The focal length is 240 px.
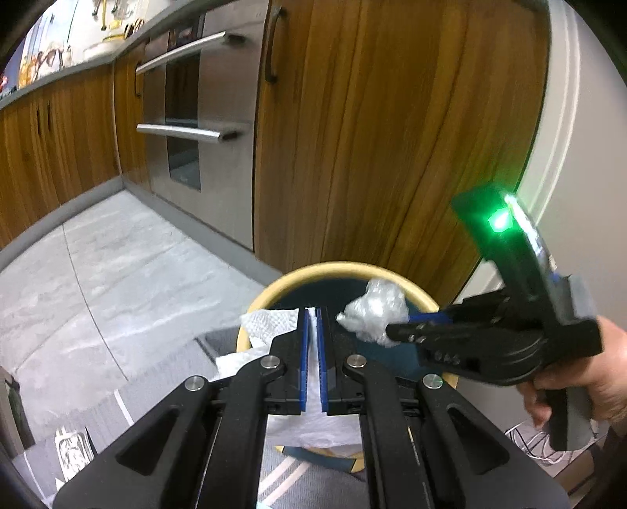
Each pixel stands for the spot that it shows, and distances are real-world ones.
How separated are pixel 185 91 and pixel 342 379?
678 millimetres

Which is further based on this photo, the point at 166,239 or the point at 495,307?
the point at 166,239

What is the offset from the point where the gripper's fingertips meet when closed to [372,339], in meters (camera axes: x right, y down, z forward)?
(0.062, 0.046, 0.093)

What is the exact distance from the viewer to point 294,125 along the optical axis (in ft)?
1.185

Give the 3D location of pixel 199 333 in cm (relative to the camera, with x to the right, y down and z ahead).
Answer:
(-26.7, 18.3, 51.7)

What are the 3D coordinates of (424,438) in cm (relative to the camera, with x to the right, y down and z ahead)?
(3.5, 5.5, 5.1)

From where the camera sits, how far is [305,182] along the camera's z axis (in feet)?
1.344

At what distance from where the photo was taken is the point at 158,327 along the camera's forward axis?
50.2cm

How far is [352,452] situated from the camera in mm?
154

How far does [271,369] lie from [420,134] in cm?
32.3

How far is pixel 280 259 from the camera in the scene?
54.9 centimetres

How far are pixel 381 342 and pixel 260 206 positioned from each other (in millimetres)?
386

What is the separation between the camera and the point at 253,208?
0.520 metres

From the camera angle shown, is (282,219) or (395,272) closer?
(395,272)

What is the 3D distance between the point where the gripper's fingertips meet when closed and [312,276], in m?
0.206

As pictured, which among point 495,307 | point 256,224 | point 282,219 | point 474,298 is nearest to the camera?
point 495,307

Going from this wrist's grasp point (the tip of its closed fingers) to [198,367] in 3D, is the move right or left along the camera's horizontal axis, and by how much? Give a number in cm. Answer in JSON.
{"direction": "left", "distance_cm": 12.8}

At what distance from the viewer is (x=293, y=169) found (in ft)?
1.338

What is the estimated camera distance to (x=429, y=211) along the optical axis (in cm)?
31.7

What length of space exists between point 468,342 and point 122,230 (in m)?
1.105

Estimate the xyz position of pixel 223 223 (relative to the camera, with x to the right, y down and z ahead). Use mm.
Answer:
(-230, -91, 609)

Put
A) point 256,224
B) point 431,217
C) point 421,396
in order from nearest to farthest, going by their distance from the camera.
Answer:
point 421,396, point 431,217, point 256,224

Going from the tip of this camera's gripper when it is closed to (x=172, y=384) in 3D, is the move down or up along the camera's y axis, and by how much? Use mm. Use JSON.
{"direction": "down", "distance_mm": 109}

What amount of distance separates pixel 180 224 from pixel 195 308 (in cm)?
37.4

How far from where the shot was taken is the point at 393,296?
21.6cm

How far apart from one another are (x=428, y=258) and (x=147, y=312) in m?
0.666

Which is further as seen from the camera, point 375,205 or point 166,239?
point 166,239
